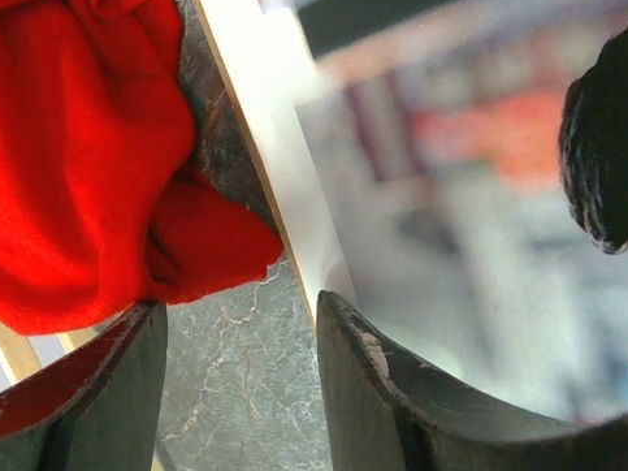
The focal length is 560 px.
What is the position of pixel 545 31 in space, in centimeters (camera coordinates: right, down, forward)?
(3.9, -3.5, 10.1)

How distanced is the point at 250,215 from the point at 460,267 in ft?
0.199

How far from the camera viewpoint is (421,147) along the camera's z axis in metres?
0.122

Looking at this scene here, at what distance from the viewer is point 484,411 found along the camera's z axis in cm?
7.6

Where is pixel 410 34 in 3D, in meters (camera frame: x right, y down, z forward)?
(0.019, -0.040, 0.115)

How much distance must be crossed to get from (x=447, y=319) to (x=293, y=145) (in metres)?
0.056

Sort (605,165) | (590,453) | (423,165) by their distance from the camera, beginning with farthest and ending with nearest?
(423,165), (605,165), (590,453)

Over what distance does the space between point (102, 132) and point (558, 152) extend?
104mm

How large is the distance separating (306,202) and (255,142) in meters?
0.022

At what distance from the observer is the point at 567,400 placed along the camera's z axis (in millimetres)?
124

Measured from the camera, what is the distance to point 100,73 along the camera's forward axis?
14.8cm

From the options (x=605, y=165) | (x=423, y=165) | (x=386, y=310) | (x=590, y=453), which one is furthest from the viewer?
(x=386, y=310)

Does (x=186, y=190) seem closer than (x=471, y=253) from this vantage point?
No

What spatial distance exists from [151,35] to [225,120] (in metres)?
0.033

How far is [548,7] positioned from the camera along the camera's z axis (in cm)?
9.9

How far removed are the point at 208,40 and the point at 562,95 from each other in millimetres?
88

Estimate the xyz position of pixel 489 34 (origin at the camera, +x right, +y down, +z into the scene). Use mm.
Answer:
(32, -37, 106)

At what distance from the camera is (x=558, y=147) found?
0.349 ft

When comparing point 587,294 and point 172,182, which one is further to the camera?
point 172,182

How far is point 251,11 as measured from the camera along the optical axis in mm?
136

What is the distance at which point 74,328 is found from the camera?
0.153m

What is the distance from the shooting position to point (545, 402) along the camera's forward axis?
5.00 inches

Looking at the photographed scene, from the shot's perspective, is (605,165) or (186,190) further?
(186,190)
